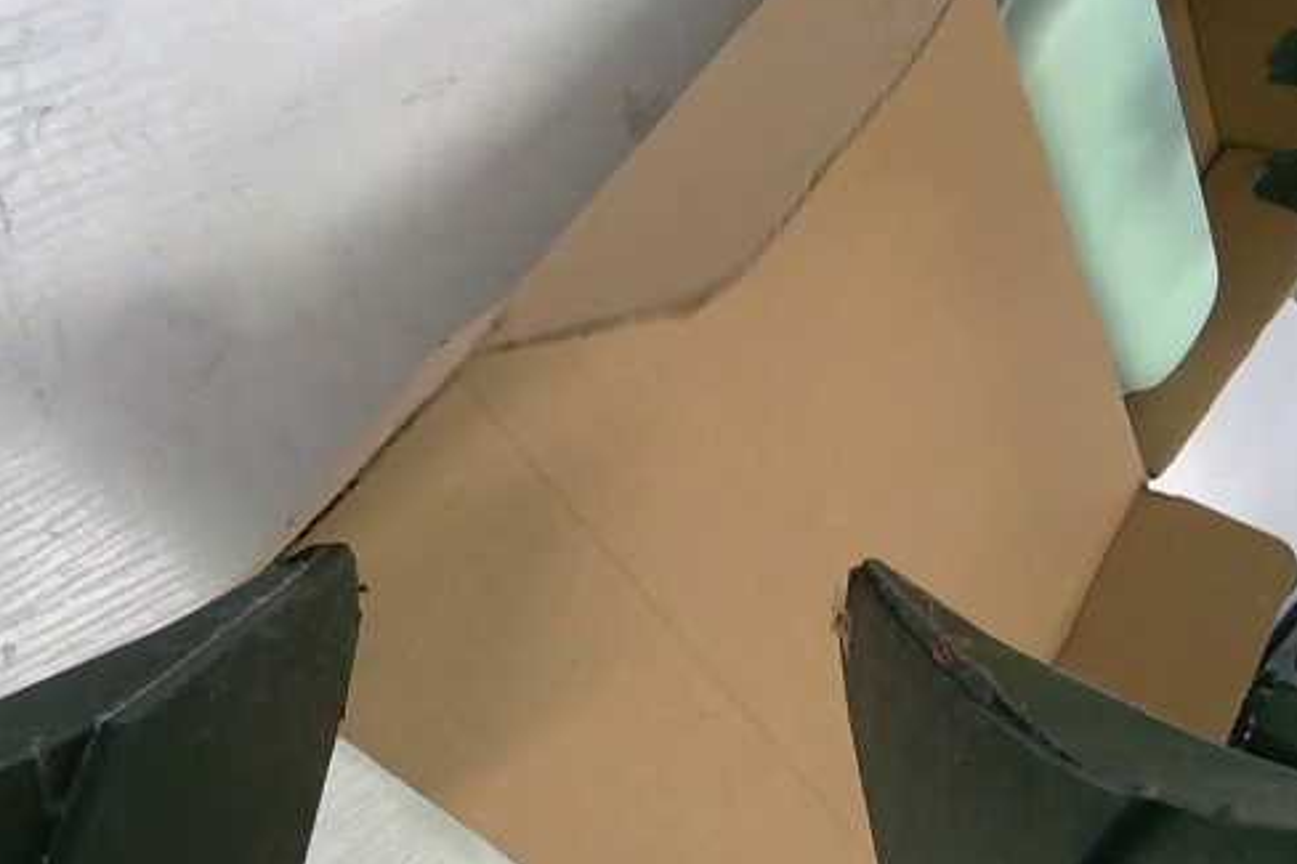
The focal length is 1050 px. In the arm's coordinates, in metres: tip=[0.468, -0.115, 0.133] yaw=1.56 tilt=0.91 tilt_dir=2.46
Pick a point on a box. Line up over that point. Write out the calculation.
Box: at (809, 346)
Where the gripper would land: (398, 491)
Error right in the picture ≈ 0.116 m
Error up in the picture ≈ 0.019 m
Picture right, in the arm's axes = (cos(yaw), sin(yaw)) = (cos(1.56), sin(1.56)) = (0.011, 1.000)
Picture up, in the arm's axes = (-sin(yaw), cos(yaw)) = (-1.000, 0.011)
Move = error right × picture right + error up × picture up = 0.116 × (0.011, 1.000) + 0.019 × (-1.000, 0.011) = (-0.018, 0.116) m
New position = tip + move = (0.468, -0.115) + (-0.018, 0.116) = (0.450, 0.001) m
Length of the move = √((-0.018)² + 0.116²) = 0.117 m
Already lined up (within 0.02 m)? 0.117 ≥ 0.02, so no
